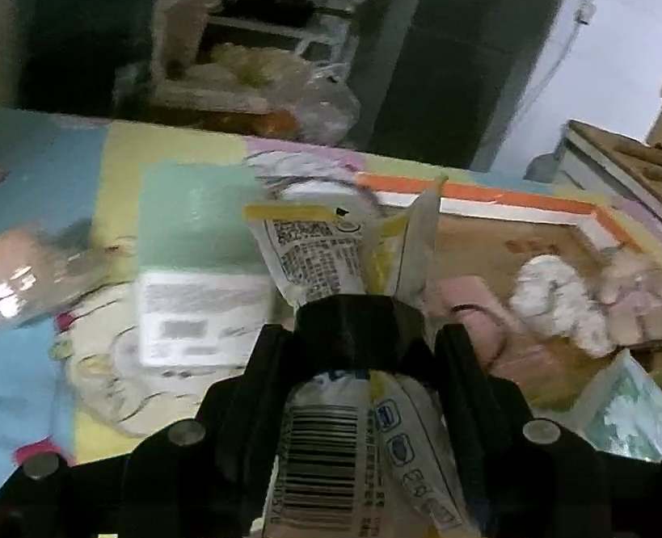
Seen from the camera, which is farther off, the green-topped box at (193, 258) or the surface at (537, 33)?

Checking the green-topped box at (193, 258) against the surface at (537, 33), the farther from the camera turns out to be the surface at (537, 33).

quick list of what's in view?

gripper, packets, green and white pack, shallow box, scrunchie, colorful tablecloth, shelf

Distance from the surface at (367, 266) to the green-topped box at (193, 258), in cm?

The segment joining the green-topped box at (193, 258) and the surface at (367, 266) has a length of 10.7 centimeters.

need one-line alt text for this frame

Black gripper clasping a white and yellow packet with a barcode above a cluttered, colorful table.

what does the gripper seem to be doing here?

holding a plastic packet over a table

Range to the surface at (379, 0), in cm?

The surface at (379, 0) has a depth from the camera of 196.8 centimeters.

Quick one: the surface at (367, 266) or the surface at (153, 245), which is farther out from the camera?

Between the surface at (153, 245) and the surface at (367, 266), the greater distance from the camera belongs to the surface at (153, 245).

